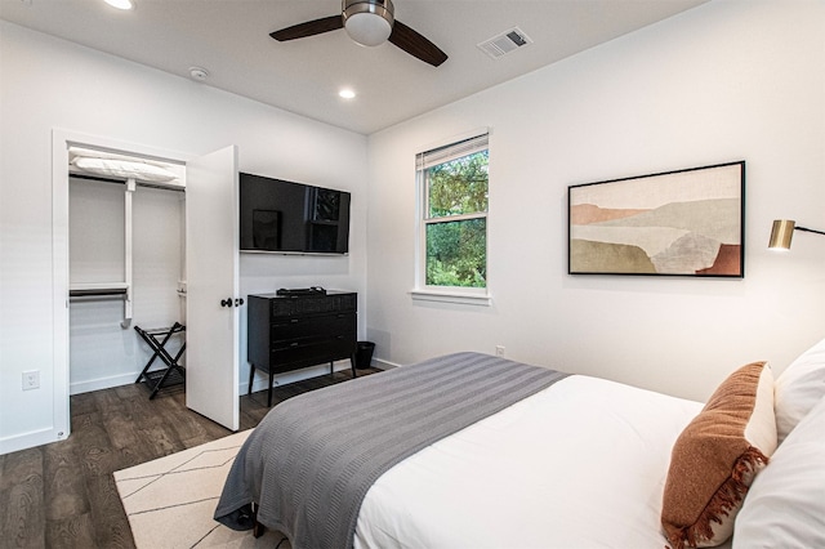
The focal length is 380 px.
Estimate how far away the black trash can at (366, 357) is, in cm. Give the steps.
Endpoints: (366, 340), (362, 370)
True span ≈ 33.6 cm
Apparent span = √((366 - 362)² + (370 - 340)²) = 30 px
Distance = focal length · true span / apparent span = 380 · 33.6 / 30 = 425.6 cm
